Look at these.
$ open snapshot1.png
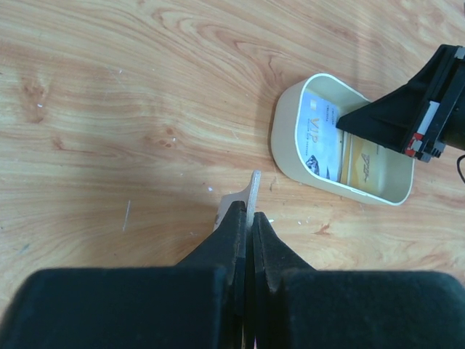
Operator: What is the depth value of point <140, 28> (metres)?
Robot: 0.250 metres.
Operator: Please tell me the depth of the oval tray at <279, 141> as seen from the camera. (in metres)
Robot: 0.285 metres.
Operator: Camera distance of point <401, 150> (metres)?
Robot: 0.276 metres.
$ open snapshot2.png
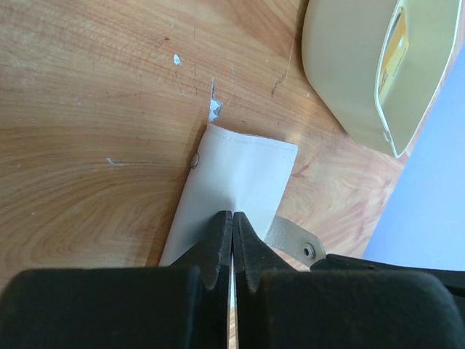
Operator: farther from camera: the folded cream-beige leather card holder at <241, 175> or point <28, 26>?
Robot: The folded cream-beige leather card holder at <241, 175>.
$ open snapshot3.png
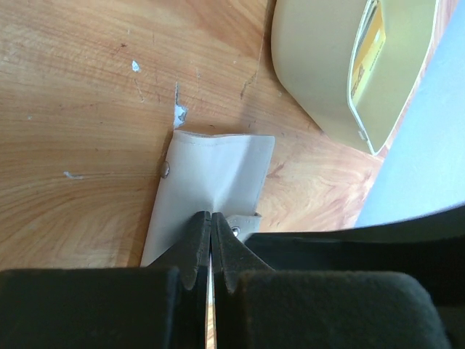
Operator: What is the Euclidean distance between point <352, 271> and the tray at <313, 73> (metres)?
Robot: 0.091 metres.
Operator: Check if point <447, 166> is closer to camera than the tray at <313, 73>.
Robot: No.
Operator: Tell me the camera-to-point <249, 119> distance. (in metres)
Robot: 0.168 metres.
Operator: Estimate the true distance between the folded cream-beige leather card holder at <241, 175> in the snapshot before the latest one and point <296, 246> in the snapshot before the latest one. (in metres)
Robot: 0.065 metres.
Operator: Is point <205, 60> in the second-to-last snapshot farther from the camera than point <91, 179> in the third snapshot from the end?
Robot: No.
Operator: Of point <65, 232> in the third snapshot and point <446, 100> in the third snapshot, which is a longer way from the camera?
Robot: Point <446, 100> in the third snapshot.
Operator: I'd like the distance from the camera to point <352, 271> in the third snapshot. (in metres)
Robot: 0.145 metres.
